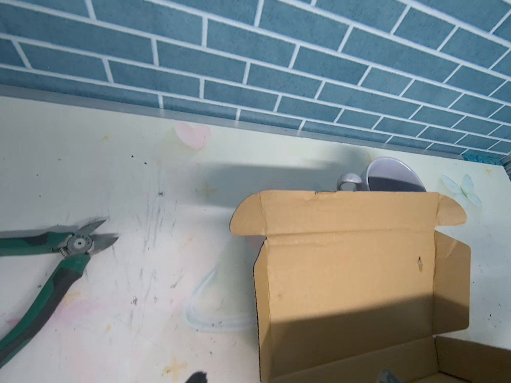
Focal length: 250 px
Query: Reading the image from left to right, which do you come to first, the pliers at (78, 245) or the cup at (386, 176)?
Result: the pliers
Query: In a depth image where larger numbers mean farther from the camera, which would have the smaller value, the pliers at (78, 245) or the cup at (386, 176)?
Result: the pliers
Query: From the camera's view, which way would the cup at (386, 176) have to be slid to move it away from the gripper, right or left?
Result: right
